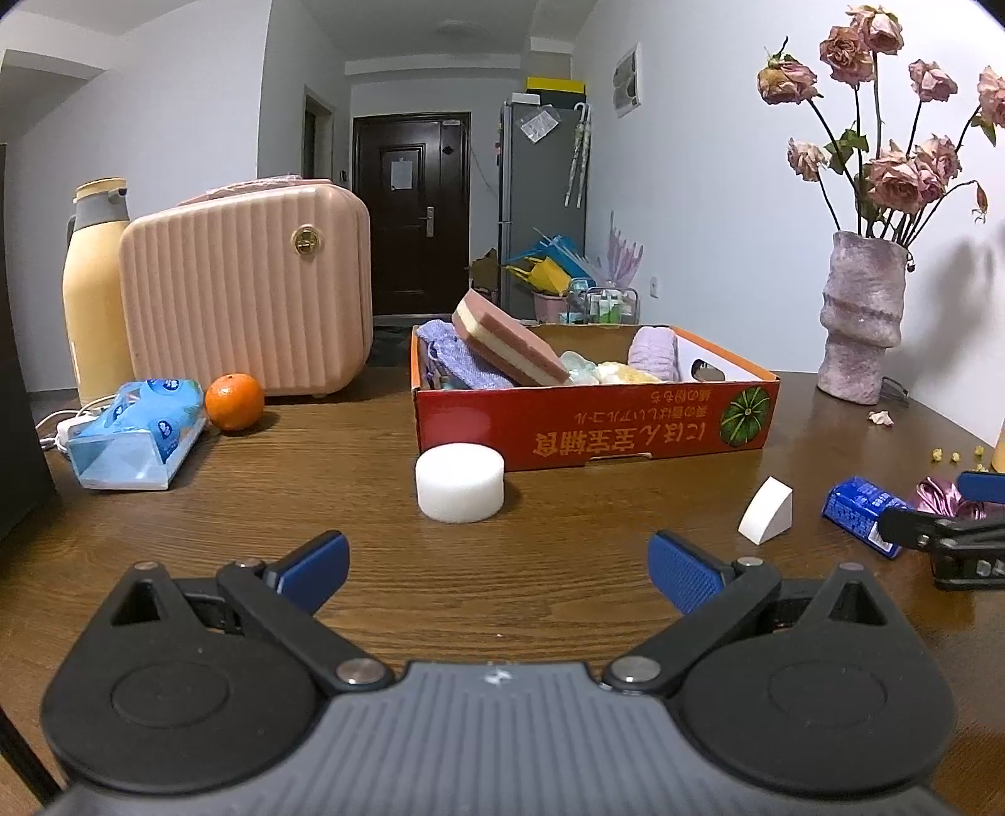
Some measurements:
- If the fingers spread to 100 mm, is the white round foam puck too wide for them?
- No.
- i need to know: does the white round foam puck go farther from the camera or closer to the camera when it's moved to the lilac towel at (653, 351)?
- Farther.
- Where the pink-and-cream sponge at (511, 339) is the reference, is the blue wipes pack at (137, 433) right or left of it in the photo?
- Left.
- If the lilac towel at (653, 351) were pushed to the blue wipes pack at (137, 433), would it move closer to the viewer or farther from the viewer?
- Closer.
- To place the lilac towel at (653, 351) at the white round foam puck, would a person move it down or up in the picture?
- Down.
